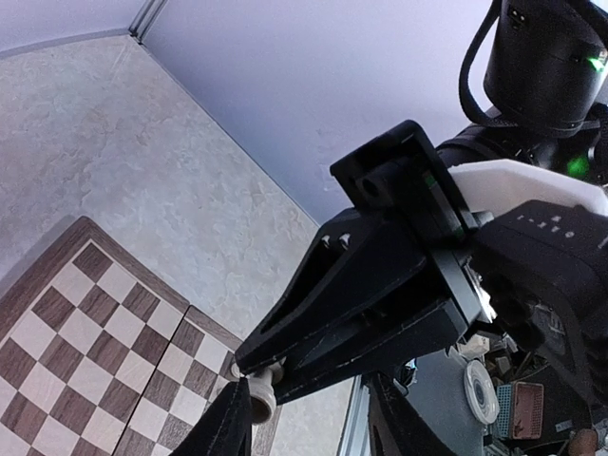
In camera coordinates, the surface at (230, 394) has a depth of 8 cm.
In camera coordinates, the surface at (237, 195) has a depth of 51 cm.
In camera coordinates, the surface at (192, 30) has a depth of 56 cm.
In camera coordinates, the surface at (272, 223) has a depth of 54 cm.
